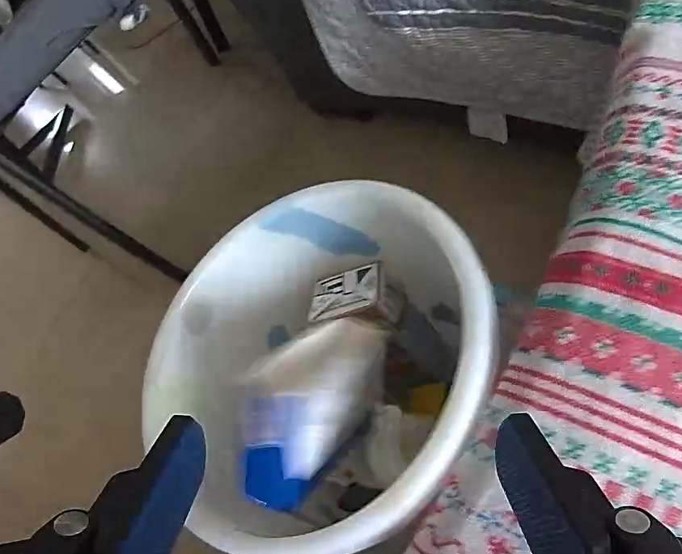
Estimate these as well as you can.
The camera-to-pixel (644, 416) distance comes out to 0.131 m.
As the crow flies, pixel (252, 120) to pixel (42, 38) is 0.450 m.
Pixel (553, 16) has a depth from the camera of 0.332 m.
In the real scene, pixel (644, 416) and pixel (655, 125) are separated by 0.121 m, point to point.
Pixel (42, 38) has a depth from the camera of 0.467 m.
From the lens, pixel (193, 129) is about 0.959 m away.
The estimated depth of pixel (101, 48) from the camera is 1.618 m.
